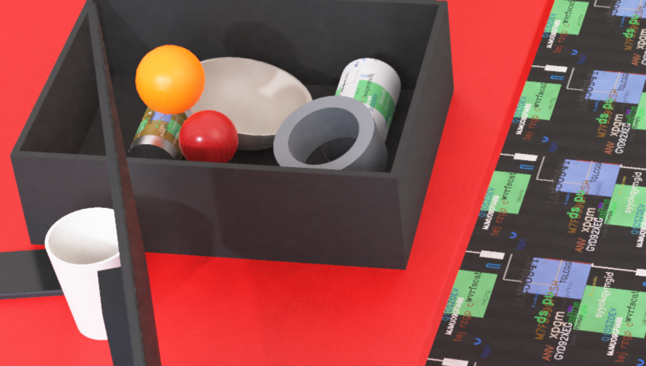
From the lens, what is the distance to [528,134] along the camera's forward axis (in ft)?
11.546

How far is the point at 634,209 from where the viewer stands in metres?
3.356

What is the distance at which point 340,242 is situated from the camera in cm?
223.5

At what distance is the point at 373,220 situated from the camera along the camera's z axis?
7.241 ft

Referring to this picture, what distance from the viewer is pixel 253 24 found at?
2.453 m

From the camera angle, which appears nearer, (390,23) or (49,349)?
(49,349)

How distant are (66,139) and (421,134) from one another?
394mm

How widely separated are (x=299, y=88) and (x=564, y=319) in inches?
35.20

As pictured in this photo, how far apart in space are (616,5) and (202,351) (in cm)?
176.3

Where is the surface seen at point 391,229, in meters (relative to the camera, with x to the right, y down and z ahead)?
(0.068, 0.047, 2.210)

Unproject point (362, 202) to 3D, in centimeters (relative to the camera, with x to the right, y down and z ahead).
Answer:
(3.9, 1.9, 219.4)

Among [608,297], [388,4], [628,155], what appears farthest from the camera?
[628,155]

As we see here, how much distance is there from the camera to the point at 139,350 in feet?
5.284

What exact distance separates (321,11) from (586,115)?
3.932 ft

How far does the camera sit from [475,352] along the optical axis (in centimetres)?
315.1

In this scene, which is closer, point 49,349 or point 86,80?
point 49,349

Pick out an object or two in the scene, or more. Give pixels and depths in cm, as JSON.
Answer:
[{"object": "cup", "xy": [80, 261], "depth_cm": 221.5}]

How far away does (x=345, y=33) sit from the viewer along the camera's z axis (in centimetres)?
243.5
